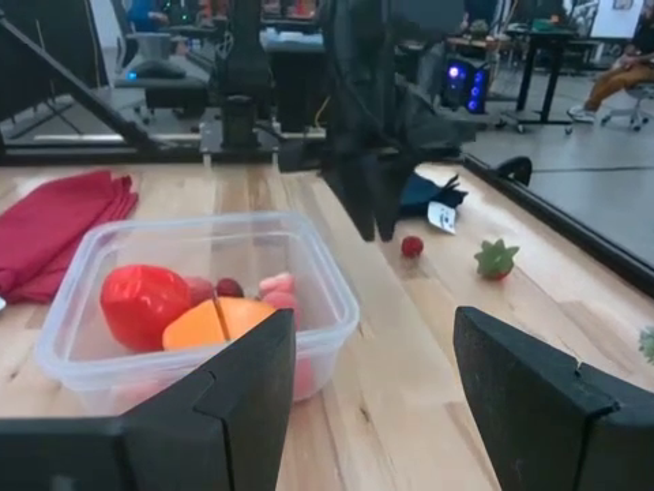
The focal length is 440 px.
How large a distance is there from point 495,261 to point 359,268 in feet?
0.422

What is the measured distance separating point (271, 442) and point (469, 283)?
36.9cm

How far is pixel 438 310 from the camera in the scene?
1.243 feet

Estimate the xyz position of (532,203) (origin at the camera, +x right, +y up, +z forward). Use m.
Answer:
(0.268, 0.054, 0.572)

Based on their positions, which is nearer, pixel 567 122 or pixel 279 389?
pixel 279 389

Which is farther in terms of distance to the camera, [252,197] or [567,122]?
[567,122]

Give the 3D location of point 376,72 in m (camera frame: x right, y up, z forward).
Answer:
(0.040, 0.140, 0.358)

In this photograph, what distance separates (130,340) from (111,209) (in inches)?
10.67

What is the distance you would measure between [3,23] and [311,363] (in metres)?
0.634

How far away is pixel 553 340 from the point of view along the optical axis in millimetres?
347

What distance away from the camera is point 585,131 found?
4408mm

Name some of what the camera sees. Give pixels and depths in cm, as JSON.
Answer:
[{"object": "small red ball", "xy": [412, 246], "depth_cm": 45.3}]

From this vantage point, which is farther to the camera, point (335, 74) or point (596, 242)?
point (596, 242)

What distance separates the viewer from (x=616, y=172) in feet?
11.008

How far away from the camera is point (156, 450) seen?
0.038 meters

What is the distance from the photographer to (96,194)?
0.530m

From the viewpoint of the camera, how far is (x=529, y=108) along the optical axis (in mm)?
4451

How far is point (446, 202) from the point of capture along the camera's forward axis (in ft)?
1.811
